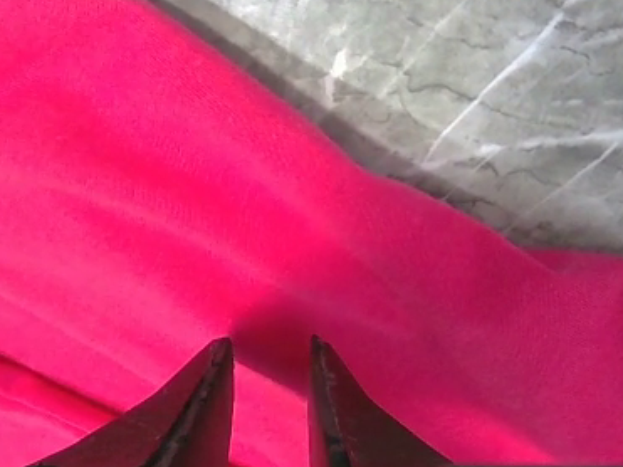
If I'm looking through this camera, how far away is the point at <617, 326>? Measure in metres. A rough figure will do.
The point at <617, 326> sits about 0.14 m away.

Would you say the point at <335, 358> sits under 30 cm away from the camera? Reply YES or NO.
YES

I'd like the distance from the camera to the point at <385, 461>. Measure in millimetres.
Around 80 mm.

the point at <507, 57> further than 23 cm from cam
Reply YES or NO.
NO

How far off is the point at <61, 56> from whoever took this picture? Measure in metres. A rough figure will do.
Looks like 0.14 m.

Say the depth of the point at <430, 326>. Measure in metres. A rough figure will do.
That's 0.14 m.

